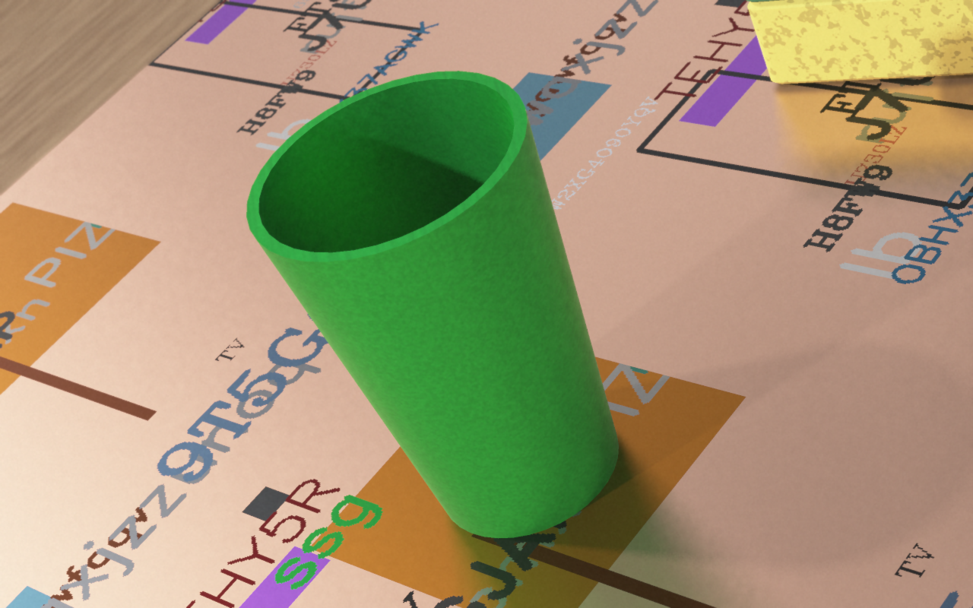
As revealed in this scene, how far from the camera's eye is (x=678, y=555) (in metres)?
0.477

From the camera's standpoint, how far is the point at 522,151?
0.447 metres

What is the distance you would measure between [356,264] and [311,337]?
15.8 centimetres

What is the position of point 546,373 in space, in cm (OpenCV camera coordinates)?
(1.4, 1.6, 47.2)

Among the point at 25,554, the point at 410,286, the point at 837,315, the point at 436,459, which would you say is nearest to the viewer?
the point at 410,286

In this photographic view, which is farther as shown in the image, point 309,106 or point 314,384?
point 309,106

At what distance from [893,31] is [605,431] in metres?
0.155

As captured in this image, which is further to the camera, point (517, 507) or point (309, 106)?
point (309, 106)

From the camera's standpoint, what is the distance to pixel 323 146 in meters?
0.486

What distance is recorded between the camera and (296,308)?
60.5cm

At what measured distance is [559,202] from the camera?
0.600 meters

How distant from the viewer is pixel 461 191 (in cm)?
49.7

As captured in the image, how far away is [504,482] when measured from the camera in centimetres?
48.6

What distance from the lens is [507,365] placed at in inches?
18.24

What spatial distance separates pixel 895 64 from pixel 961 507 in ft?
0.550

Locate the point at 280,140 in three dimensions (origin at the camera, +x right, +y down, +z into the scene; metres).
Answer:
(-0.067, -0.053, 0.681)

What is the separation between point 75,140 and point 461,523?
28.6 cm
